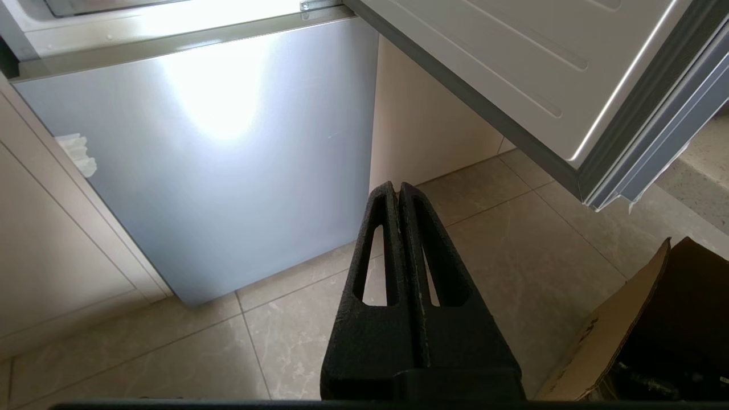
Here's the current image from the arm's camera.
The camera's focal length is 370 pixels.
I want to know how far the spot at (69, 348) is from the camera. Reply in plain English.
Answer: Close to 1.019 m.
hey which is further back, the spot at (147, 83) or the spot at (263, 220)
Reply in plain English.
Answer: Looks like the spot at (263, 220).
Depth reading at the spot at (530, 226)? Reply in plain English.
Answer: Around 1.329 m.
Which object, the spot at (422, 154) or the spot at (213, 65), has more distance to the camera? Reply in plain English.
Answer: Looks like the spot at (422, 154).
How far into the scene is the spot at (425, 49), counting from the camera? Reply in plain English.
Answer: The camera is 0.527 m from the spot at (425, 49).
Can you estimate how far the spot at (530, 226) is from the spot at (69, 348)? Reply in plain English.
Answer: Around 1.498 m, point to point.
